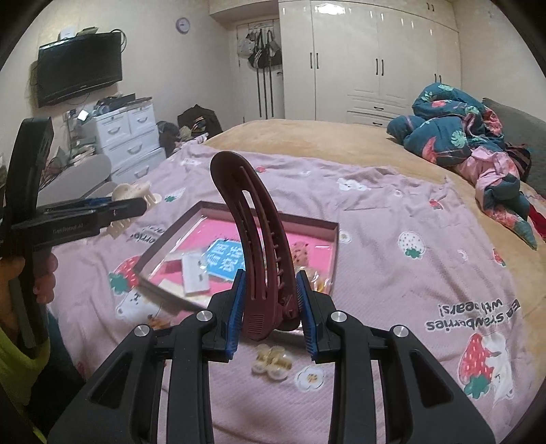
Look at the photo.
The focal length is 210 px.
please estimate depth for the maroon clip at pixel (254, 239)
Use mm.
Answer:
111 mm
At what distance from the camera does the spot at pixel (351, 210) appear in mm?
Answer:
449 mm
From the maroon clip at pixel (254, 239), how far is the spot at pixel (377, 170) in mm?
Answer:
606 mm
The spot at pixel (218, 75) is how far from the camera in mm?
Answer:
2431 mm
What's the depth to the spot at pixel (377, 170) in mm?
Answer:
580 mm
What's the z-distance of the spot at pixel (344, 115) from the camera in mm?
Answer:
2224 mm
